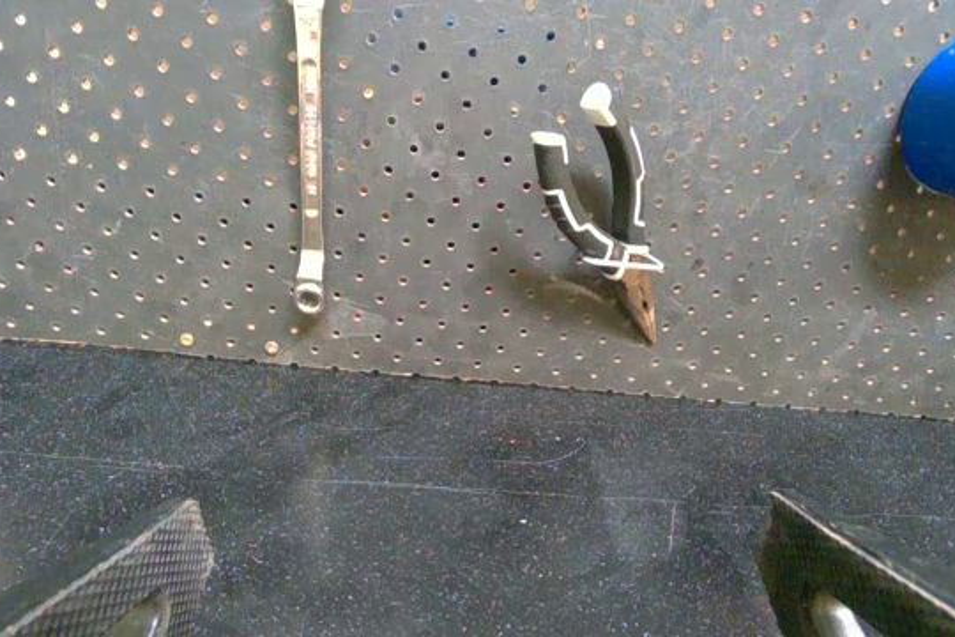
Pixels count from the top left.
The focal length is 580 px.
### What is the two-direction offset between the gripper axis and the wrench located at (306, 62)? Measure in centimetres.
9.7 left, then 6.2 up

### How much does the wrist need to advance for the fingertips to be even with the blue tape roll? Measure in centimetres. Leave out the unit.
24.8

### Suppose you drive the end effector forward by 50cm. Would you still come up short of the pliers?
Nope.

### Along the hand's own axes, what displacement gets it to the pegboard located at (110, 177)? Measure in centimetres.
21.3 left, then 0.4 up, then 23.1 forward

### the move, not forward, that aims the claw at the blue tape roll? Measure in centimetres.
23.4 right, then 2.2 up

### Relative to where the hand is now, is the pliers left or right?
right

